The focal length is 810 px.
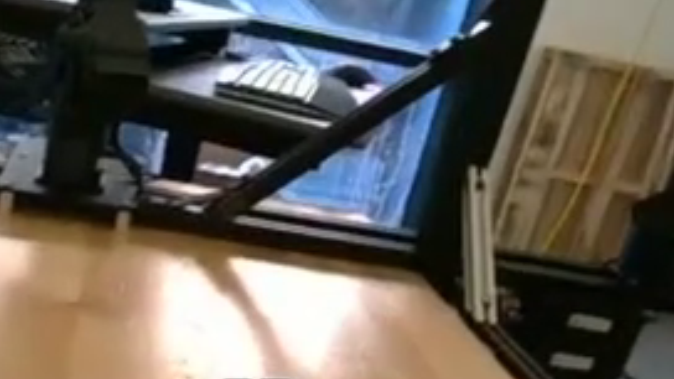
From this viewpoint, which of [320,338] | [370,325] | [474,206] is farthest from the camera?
[474,206]

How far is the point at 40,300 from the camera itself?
52.8 centimetres

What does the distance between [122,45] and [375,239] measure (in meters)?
0.32

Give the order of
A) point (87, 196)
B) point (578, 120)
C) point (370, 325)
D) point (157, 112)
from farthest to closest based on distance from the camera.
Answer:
point (578, 120) > point (157, 112) > point (87, 196) > point (370, 325)

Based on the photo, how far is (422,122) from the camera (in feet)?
2.69

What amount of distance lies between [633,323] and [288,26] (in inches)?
116.68

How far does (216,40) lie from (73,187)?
854 millimetres

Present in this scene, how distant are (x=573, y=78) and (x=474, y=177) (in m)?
3.17

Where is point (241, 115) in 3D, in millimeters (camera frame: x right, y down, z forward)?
(-131, -99, 1092)

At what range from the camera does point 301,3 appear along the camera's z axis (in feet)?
12.04

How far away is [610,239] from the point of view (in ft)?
13.29

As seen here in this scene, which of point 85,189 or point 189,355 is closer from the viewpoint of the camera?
point 189,355

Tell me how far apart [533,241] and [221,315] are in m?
3.52

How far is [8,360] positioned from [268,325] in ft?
0.69

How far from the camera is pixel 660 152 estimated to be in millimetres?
4003

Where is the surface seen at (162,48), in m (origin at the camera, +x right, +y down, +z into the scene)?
(-0.274, -0.220, 1.252)

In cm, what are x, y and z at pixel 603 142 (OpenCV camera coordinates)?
(115.5, -19.5, 392.4)

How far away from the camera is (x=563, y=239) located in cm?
400.0

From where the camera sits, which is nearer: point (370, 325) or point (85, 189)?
point (370, 325)

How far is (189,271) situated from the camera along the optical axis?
65.7 cm

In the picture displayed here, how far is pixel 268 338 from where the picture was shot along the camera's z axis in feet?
1.89

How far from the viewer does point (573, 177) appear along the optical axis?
12.902 ft
